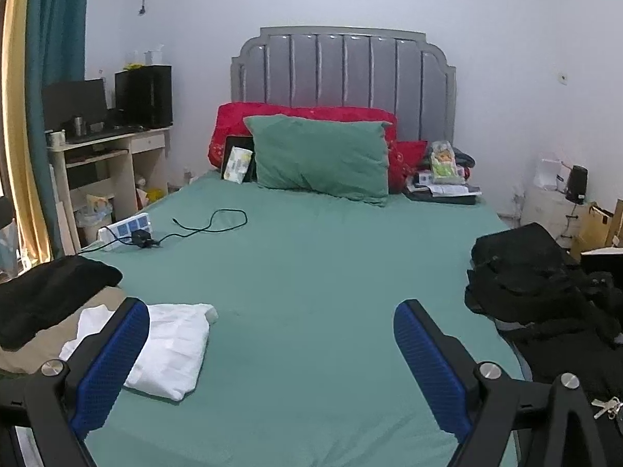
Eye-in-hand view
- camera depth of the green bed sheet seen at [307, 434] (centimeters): 37
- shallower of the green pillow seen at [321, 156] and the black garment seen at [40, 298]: black garment
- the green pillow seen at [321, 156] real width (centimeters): 31
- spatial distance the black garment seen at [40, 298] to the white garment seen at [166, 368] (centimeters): 32
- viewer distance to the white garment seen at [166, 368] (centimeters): 44
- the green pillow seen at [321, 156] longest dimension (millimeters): 599
